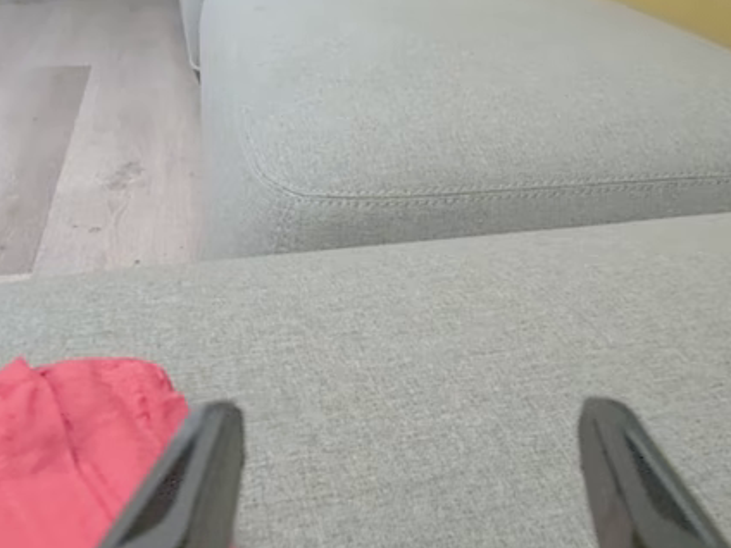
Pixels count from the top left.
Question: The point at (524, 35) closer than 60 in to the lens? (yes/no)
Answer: Yes.

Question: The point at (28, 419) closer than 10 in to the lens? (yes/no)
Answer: Yes.

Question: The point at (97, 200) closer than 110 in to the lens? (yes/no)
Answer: Yes.

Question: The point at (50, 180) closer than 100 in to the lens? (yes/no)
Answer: Yes.

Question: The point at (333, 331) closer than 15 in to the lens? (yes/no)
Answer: Yes.

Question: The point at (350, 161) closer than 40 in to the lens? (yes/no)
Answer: Yes.

